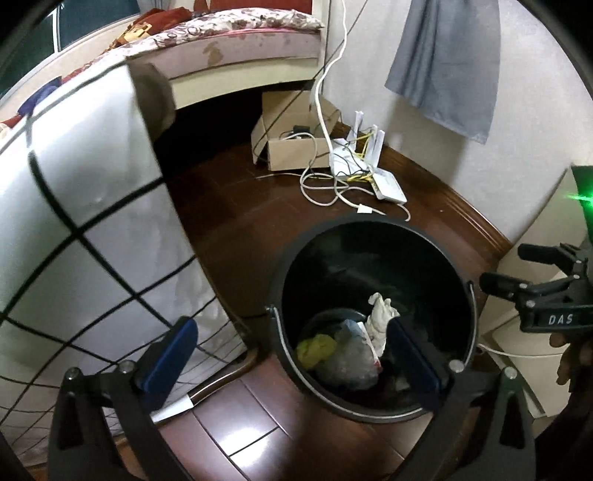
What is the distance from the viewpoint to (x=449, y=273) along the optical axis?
23.6 centimetres

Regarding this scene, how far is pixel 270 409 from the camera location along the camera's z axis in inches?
13.07

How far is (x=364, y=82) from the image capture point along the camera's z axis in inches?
24.19

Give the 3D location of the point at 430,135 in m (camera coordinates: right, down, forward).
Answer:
(0.459, -0.380, 0.555)

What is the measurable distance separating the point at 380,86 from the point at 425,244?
0.669m

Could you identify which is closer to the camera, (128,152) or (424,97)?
(128,152)

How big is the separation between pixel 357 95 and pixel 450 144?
39.3 centimetres

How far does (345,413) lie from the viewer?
14.5 centimetres

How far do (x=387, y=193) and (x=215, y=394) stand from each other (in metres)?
0.659

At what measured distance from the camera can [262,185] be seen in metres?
0.672

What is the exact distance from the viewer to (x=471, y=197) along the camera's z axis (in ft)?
1.791

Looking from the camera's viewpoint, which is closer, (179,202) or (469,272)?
(469,272)

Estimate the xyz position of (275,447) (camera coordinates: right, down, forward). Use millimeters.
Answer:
(-23, 341, 288)

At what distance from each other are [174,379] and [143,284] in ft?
0.137

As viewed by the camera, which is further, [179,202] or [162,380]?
[179,202]

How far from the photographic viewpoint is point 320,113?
0.374 meters

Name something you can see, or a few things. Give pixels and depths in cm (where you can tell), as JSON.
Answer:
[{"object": "grid-pattern cloth", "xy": [93, 222]}, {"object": "white crumpled cloth", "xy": [378, 318], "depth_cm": 35.4}, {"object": "yellow-green scrap", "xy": [317, 346], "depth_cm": 34.8}, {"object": "clear plastic bag", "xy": [350, 361]}, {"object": "black bin", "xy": [371, 228], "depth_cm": 27.6}, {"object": "pale cabinet", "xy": [519, 349]}]

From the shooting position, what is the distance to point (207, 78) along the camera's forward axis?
0.472m
